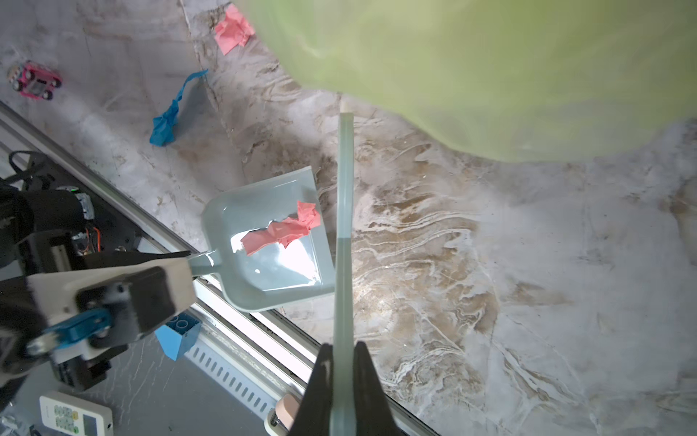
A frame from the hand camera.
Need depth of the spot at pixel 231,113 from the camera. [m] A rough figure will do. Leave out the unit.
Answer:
0.30
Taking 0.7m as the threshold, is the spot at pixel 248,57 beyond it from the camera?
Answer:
no
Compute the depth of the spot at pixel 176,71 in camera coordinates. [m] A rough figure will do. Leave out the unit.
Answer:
0.30
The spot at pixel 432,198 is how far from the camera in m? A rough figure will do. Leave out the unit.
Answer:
0.27
